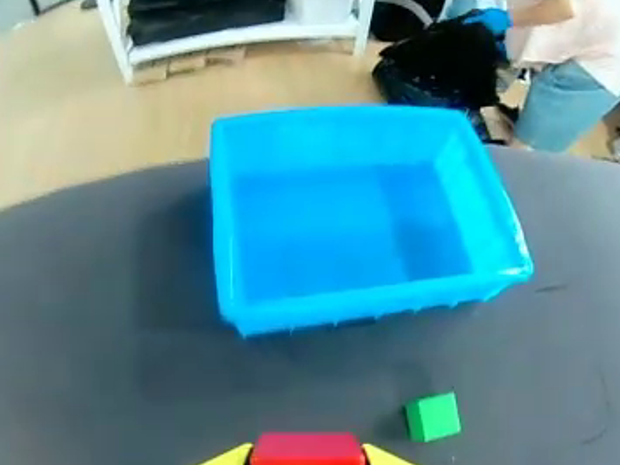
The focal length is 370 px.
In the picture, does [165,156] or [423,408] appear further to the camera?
[165,156]

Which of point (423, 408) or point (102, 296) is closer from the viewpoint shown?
point (423, 408)

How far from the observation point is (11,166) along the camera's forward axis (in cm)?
124.2

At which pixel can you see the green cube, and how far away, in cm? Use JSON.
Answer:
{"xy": [434, 416], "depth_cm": 22.3}

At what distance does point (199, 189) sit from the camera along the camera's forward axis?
34.3cm

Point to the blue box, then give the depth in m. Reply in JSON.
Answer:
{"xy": [360, 233], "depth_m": 0.320}

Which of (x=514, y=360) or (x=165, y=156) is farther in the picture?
(x=165, y=156)

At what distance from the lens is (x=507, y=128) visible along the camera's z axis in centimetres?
146.0

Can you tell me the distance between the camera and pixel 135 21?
51.65 inches

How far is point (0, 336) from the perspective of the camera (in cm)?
25.3

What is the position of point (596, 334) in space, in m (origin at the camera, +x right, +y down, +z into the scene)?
(0.305, 0.089, 0.292)

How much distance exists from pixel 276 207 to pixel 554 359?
0.296 meters

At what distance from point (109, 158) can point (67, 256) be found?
114.7 cm

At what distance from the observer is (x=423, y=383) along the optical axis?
262 mm

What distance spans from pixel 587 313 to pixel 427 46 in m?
1.384

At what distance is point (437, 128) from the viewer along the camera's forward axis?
323 millimetres

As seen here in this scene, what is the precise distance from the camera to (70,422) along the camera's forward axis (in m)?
0.227

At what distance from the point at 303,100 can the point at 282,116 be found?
1240mm

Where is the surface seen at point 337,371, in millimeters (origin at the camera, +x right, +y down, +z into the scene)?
(22, 105, 265)
